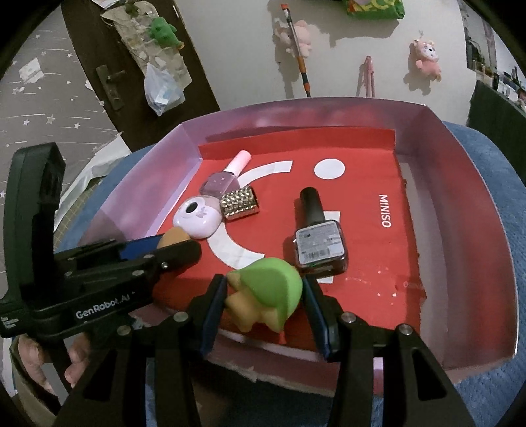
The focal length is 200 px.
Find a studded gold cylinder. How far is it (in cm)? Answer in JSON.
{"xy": [240, 203], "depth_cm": 17.4}
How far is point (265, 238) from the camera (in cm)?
16.8
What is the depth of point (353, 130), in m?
0.183
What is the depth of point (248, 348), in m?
0.108
